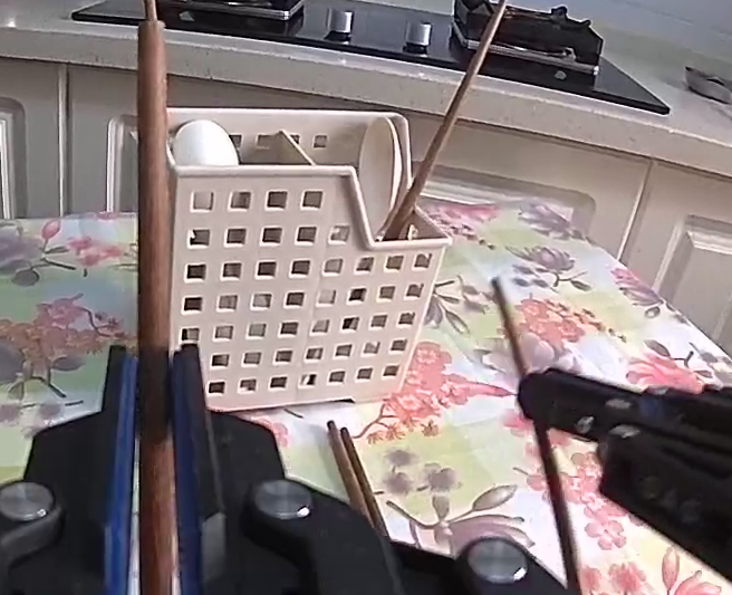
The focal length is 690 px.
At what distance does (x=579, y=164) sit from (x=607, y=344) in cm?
35.3

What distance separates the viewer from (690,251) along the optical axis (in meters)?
0.855

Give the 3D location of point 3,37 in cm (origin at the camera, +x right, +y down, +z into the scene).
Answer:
(-43.3, -31.8, 71.4)

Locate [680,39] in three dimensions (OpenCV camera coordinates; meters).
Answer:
(0.687, -0.483, 1.259)

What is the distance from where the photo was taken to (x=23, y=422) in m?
0.324

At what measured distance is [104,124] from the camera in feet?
2.607

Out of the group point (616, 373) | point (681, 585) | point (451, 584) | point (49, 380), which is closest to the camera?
point (451, 584)

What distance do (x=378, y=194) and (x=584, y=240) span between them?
0.350 m

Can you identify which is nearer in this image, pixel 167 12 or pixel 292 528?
pixel 292 528

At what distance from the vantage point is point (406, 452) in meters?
0.374

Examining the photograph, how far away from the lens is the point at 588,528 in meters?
0.348

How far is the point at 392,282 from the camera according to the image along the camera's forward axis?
355 millimetres

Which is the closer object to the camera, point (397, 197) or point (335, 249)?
point (335, 249)

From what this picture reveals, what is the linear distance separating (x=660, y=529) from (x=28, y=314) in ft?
1.253

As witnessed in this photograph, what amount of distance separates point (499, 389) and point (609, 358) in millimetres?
112

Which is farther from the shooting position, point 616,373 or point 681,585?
point 616,373

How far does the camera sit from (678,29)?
124.9 centimetres

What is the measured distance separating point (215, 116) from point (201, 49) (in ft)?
1.399

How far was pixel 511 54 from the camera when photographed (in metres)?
0.926

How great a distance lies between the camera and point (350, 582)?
0.222 feet

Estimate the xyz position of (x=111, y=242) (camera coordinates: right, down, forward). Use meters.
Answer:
(-0.193, -0.040, 0.498)

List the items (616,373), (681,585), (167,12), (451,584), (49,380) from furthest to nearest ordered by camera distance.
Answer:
(167,12), (616,373), (49,380), (681,585), (451,584)

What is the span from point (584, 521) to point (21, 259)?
41.1 centimetres
